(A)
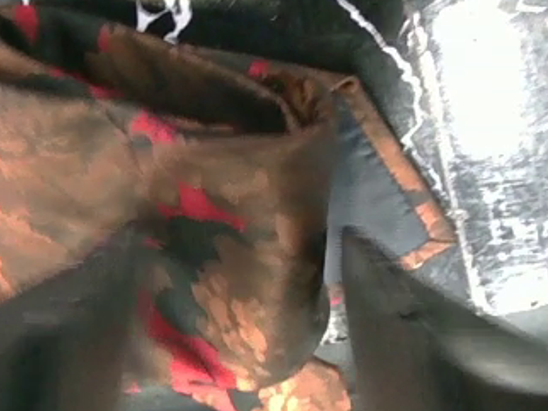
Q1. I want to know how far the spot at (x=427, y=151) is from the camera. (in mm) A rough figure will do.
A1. 182

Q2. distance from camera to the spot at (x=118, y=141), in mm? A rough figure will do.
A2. 130

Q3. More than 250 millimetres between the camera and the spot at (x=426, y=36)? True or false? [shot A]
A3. false

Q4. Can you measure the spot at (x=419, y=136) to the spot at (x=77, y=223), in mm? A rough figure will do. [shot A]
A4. 93

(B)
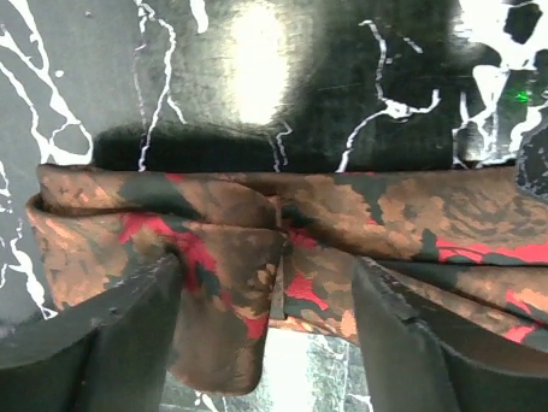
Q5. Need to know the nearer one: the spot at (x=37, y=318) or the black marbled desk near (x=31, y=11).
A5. black marbled desk near (x=31, y=11)

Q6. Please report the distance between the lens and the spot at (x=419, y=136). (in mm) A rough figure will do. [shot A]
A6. 180

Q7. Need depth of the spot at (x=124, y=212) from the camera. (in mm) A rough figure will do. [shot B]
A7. 147

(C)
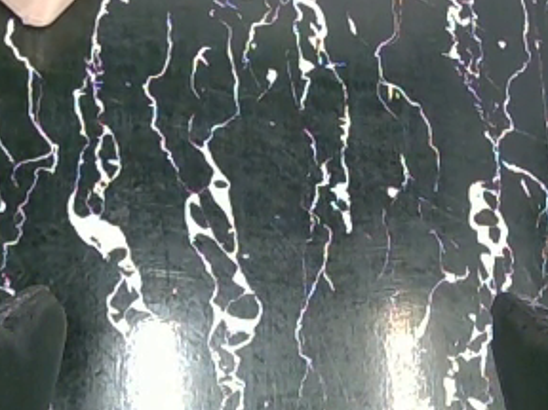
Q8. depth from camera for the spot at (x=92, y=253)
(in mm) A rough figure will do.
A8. 343

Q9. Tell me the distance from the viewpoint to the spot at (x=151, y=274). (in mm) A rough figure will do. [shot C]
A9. 351

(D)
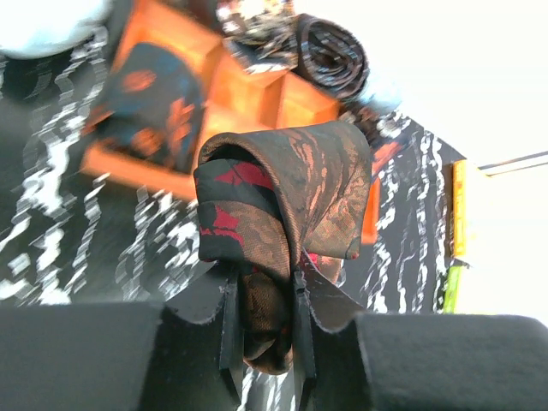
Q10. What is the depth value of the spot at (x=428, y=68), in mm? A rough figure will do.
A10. 498

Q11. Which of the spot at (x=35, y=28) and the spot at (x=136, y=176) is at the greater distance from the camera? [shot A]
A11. spot at (x=35, y=28)

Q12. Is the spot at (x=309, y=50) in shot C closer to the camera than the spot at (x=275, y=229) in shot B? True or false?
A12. false

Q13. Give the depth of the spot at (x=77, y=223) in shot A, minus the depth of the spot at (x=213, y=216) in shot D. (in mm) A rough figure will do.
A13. 33

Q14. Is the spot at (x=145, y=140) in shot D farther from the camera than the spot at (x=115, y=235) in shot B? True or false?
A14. true

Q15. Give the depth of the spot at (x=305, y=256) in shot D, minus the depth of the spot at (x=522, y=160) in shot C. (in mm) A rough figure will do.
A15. -315

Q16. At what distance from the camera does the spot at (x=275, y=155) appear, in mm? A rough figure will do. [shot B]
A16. 162

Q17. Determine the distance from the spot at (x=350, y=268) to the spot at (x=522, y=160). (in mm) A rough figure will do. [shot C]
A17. 135

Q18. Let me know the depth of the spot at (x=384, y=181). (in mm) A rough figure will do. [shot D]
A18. 545

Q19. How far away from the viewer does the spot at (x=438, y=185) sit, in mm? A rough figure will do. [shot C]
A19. 416

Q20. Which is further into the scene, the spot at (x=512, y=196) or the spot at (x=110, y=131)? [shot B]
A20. spot at (x=110, y=131)

